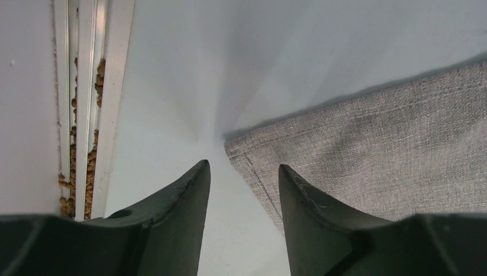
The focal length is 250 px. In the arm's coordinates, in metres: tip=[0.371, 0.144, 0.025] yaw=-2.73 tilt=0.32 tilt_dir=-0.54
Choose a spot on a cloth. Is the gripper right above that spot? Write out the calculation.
Cloth: at (387, 149)
Going straight down, the gripper lands at: (245, 156)
Gap right in the picture ≈ 0.081 m
Gap up in the picture ≈ 0.017 m
Picture right, in the arm's axes = (cos(yaw), sin(yaw)) = (cos(-2.73), sin(-2.73)) = (-0.916, -0.400)
Picture up, in the arm's axes = (-sin(yaw), cos(yaw)) = (0.400, -0.916)
Move = gap right × picture right + gap up × picture up = 0.081 × (-0.916, -0.400) + 0.017 × (0.400, -0.916) = (-0.067, -0.048) m
New position = tip + move = (0.371, 0.144) + (-0.067, -0.048) = (0.304, 0.096) m
Distance to move = √((-0.067)² + (-0.048)²) = 0.082 m
Lined up (within 0.02 m)? 0.082 ≥ 0.02, so no
